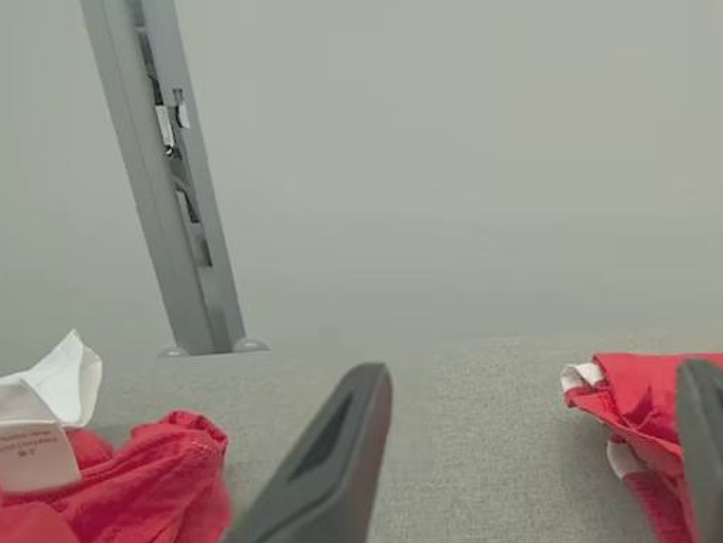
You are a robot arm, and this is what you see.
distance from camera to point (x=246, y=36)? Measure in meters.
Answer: 0.694 m
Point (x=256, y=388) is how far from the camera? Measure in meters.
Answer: 0.440 m
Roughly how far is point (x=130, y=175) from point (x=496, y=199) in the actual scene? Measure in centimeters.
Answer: 35.7 cm
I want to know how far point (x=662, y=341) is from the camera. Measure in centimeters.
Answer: 44.3 cm
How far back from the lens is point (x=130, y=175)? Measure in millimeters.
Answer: 755 mm
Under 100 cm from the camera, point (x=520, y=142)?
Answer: Yes
